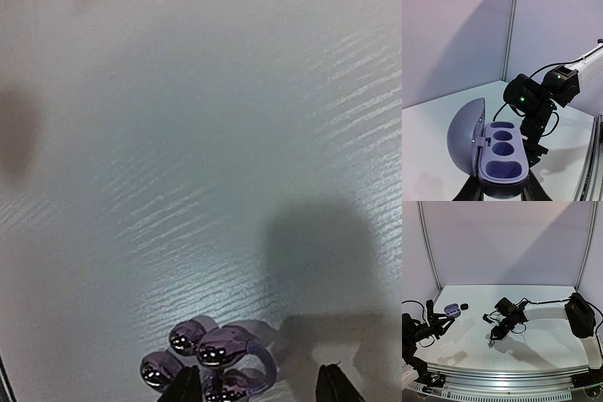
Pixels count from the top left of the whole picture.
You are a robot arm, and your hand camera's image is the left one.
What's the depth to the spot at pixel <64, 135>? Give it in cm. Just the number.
17.6
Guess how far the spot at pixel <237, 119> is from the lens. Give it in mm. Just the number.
132
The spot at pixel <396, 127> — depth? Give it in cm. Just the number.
10.5
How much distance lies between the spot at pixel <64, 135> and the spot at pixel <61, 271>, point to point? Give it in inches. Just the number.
2.7
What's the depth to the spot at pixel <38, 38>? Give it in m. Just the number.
0.203
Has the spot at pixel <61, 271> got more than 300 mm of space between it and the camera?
no
